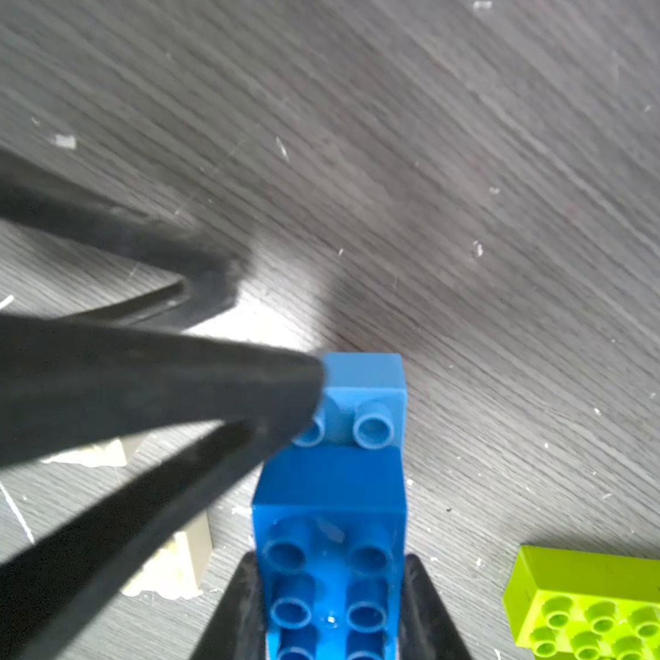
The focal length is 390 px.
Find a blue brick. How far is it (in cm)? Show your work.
Position in the image: (327, 499)
Edges: (260, 570), (403, 570)
Apparent size = 403 − 260 = 143 px
Physical size ≈ 2.8 cm
Depth = focal length × physical size ÷ apparent size = 390 × 2.8 ÷ 143 = 7.6 cm
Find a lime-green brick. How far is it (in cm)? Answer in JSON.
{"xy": [591, 605], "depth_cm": 13.8}
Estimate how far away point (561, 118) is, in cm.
9.6
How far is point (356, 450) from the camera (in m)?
0.084
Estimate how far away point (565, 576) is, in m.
0.143
